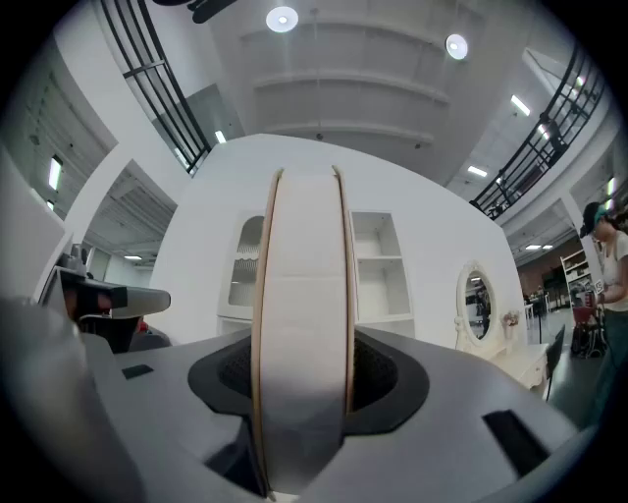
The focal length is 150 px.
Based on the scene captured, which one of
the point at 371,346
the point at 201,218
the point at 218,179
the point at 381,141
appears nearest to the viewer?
the point at 371,346

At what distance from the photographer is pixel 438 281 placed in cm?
91.0

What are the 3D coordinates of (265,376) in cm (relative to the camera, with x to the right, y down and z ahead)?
(-2.6, 6.9, 6.5)

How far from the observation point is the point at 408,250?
101.9 cm

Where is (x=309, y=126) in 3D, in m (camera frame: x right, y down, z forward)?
(-0.081, -2.678, 2.624)

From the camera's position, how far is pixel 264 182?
1.336m

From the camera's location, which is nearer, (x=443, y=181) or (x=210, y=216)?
(x=210, y=216)

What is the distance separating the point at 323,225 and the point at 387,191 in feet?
4.831

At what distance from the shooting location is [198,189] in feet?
4.457

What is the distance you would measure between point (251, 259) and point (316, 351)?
2.505 feet

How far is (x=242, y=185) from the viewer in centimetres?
133.4

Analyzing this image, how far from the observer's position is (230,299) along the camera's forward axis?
2.251 feet

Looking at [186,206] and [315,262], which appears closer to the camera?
[315,262]

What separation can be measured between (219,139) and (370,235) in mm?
3786

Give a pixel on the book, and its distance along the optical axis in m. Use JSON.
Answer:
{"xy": [304, 275], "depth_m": 0.081}

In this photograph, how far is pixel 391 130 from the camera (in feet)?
8.345

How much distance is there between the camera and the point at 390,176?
53.60 inches

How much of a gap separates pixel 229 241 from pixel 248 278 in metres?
0.510
